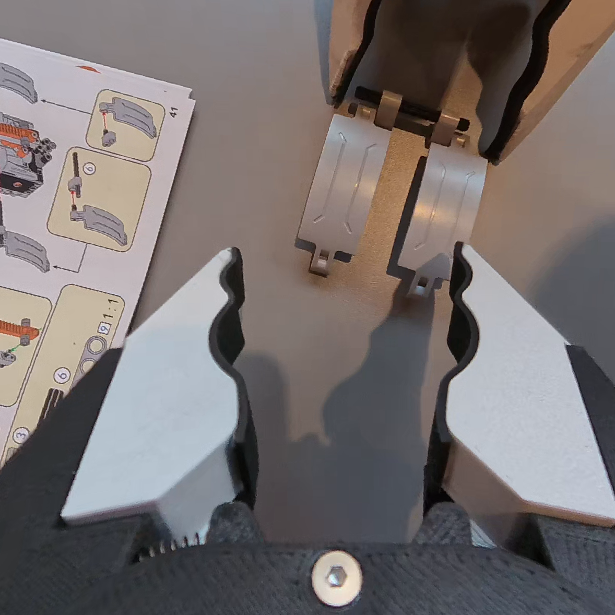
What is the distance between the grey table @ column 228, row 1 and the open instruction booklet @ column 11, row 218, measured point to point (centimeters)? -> Around 12.4 cm.
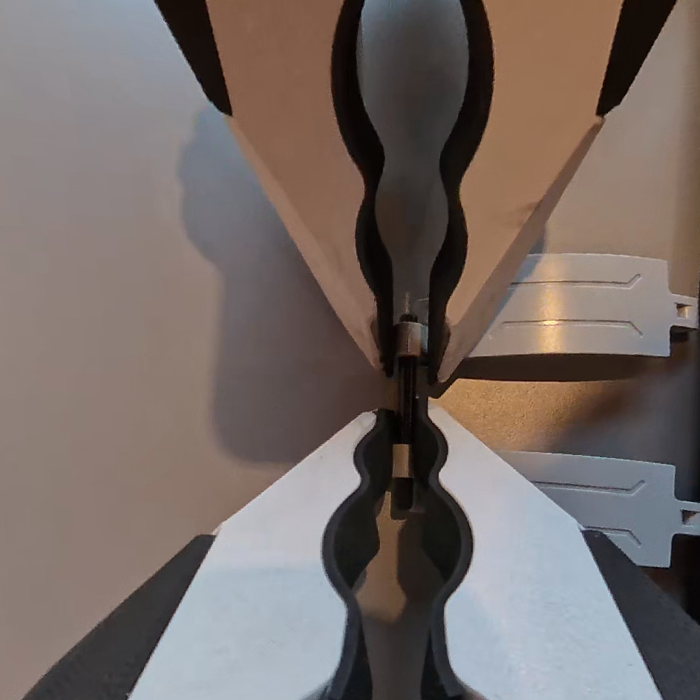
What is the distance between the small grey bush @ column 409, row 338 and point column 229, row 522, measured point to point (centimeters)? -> Around 6.6 cm.
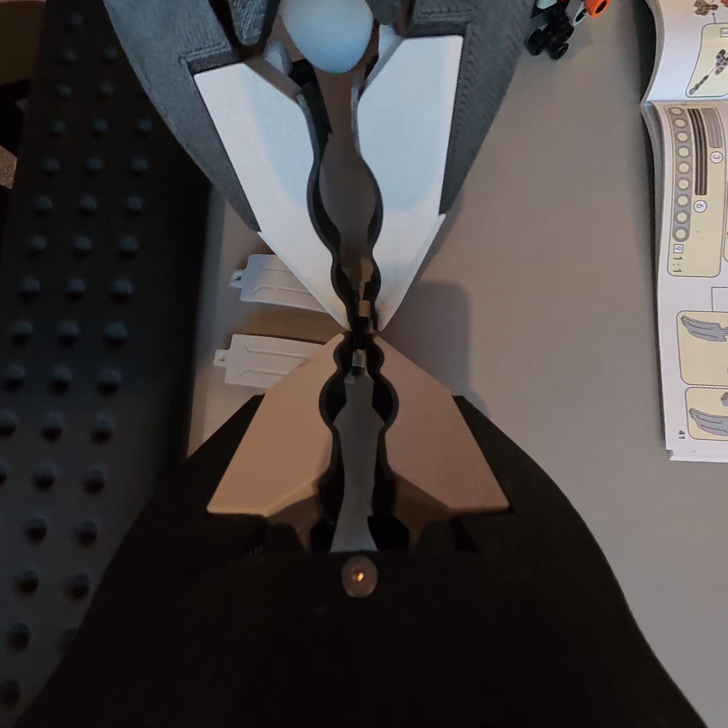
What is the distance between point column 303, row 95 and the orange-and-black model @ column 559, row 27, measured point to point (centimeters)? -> Around 18.5 cm.
